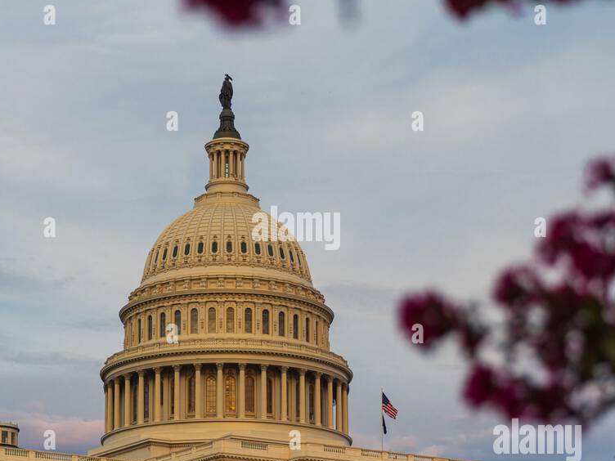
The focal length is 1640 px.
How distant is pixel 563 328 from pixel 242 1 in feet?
6.99

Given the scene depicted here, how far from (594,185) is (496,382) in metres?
0.99

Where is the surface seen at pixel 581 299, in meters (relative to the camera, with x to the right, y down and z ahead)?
(1.15, 0.29, 6.89)

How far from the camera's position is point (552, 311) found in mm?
6959

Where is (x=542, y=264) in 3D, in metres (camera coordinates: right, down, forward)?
(0.99, 0.14, 6.92)

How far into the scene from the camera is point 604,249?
268 inches

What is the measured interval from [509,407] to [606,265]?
75 cm

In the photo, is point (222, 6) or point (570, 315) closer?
point (222, 6)

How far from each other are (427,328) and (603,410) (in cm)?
84

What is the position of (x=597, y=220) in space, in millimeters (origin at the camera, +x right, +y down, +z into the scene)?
(1195, -42, 6784)

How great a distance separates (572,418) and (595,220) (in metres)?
0.91

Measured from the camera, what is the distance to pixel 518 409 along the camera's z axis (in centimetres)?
701

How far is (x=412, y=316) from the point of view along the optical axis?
6.84m

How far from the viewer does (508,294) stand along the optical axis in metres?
7.04

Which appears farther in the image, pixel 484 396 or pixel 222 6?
pixel 484 396

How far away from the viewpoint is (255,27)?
588cm

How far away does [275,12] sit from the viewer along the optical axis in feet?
19.1

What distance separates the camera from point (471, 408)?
6.99 meters

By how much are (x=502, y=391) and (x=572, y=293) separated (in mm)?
511

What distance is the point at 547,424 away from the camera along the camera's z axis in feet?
23.8
